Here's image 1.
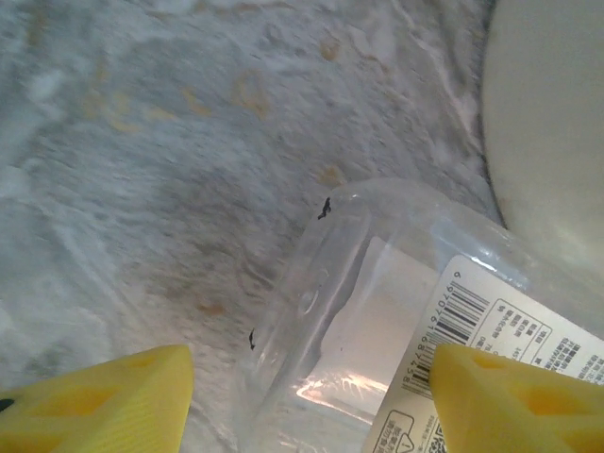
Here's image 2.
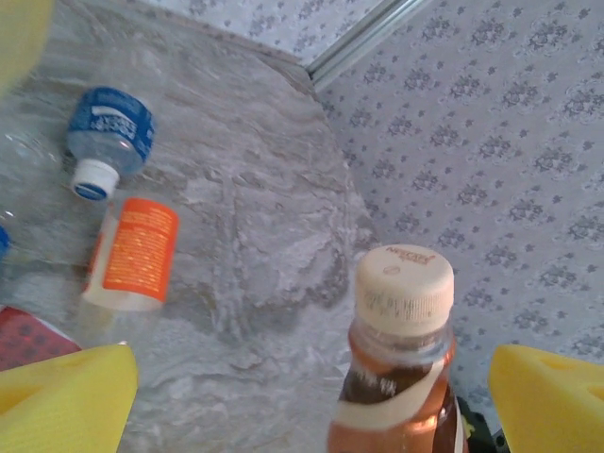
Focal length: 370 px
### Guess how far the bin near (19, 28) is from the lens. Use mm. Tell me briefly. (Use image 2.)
It's roughly 125 mm from the lens.

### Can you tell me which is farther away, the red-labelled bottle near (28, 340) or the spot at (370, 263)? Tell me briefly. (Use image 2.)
The red-labelled bottle near (28, 340), I'd say.

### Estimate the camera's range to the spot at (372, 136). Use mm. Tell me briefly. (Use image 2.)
Its depth is about 736 mm.

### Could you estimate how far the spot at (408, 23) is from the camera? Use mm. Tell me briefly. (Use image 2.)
Roughly 663 mm.

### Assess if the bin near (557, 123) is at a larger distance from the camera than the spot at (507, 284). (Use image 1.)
Yes.

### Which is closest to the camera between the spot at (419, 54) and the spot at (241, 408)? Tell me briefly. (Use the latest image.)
The spot at (241, 408), I think.

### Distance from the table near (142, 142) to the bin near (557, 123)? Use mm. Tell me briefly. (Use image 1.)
About 133 mm.

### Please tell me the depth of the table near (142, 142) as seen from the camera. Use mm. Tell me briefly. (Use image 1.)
Roughly 118 mm from the viewpoint.

